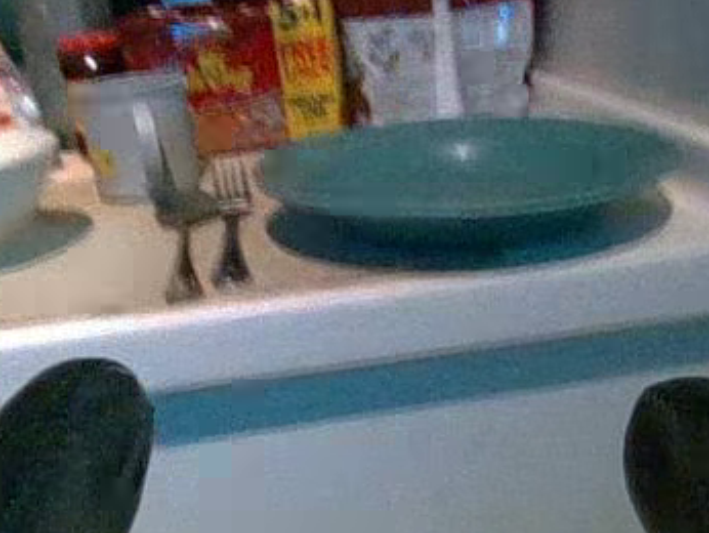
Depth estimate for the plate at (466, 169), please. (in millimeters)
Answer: ~552 mm
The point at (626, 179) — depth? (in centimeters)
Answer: ~44.7 cm
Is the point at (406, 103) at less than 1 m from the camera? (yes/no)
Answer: yes
